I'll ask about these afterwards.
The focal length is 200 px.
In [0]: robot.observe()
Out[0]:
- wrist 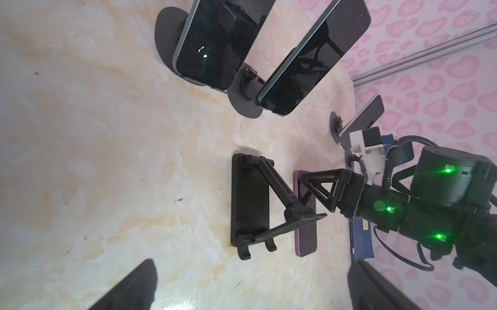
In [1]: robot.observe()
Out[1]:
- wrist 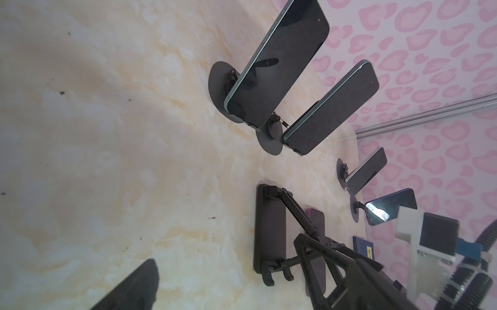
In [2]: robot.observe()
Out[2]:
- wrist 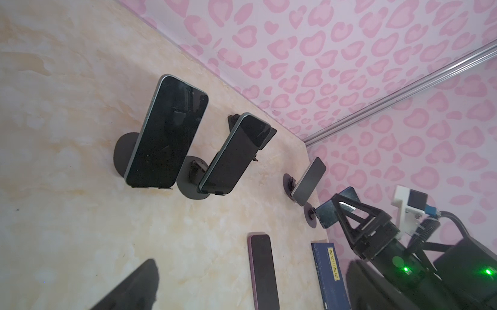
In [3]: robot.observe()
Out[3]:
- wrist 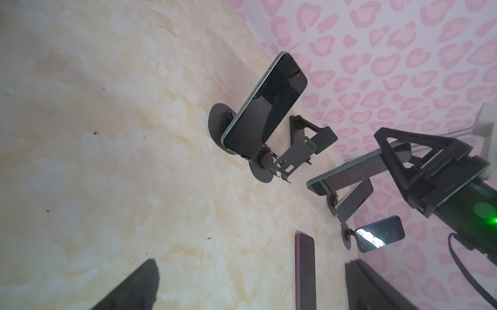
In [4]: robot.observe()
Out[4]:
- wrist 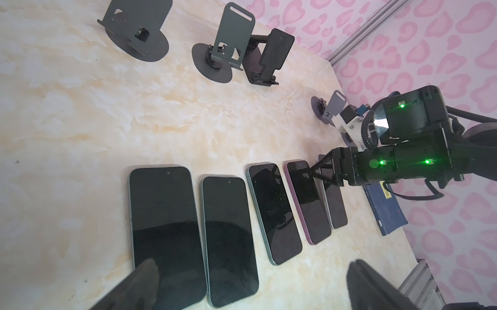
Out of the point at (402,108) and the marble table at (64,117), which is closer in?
The marble table at (64,117).
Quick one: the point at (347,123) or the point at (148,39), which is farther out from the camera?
The point at (347,123).
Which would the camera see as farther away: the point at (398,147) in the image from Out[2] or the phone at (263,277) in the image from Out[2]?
The point at (398,147) in the image from Out[2].
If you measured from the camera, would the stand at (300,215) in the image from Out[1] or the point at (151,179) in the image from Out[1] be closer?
The point at (151,179) in the image from Out[1].
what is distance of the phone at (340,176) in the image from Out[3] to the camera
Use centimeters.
Approximately 30.0 cm.
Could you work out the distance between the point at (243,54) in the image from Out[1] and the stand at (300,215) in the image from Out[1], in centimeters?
Approximately 25.6 cm.
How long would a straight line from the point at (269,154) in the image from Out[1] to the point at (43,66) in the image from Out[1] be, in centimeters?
Approximately 27.5 cm.
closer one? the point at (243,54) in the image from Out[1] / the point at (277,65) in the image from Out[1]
The point at (277,65) in the image from Out[1].
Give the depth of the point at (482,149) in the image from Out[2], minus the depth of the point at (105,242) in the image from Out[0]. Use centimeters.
41.6 cm.
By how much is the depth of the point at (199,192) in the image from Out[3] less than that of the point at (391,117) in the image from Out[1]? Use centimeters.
51.4 cm.
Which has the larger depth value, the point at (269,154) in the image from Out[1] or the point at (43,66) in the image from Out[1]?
The point at (269,154) in the image from Out[1].
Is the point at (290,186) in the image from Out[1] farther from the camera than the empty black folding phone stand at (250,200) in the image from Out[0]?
Yes.
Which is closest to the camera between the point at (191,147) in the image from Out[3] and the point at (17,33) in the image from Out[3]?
The point at (17,33) in the image from Out[3].
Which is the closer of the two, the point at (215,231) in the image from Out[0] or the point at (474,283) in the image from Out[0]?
The point at (215,231) in the image from Out[0].
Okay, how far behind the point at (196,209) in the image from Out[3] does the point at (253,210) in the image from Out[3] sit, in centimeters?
Approximately 8.7 cm.
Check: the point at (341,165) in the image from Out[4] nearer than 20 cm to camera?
No.
